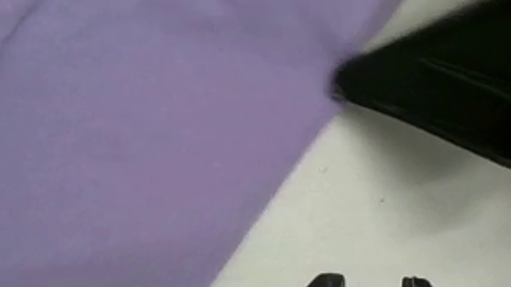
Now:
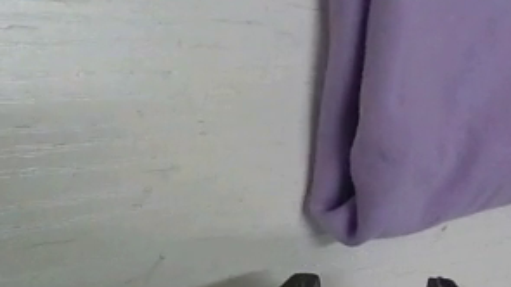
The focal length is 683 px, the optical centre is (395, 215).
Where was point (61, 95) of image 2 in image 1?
[102, 132]
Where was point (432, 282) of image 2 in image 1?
on the gripper
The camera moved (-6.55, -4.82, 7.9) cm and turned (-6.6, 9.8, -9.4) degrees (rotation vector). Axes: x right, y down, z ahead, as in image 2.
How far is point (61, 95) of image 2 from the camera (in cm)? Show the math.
In image 1: (102, 132)
Lens distortion: small
Without the rotation = (102, 132) rotated by (6.6, -9.8, 9.4) degrees = (-31, -25)
Disparity in y = -25 - 95 = -120 px
Pixels from centre = -25 - 215 = -240 px
Depth = (focal length * move down - pixels from centre * move ahead) / disparity = (683 * (-4.82) - (-240) * 7.9) / (-120) = (-3292.06 - (-1896)) / (-120) = -1396.06 / (-120) = 11.6 cm
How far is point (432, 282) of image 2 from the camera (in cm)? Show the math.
In image 1: it moves with the camera, so can't triangulate
Depth ~ 14.0 cm
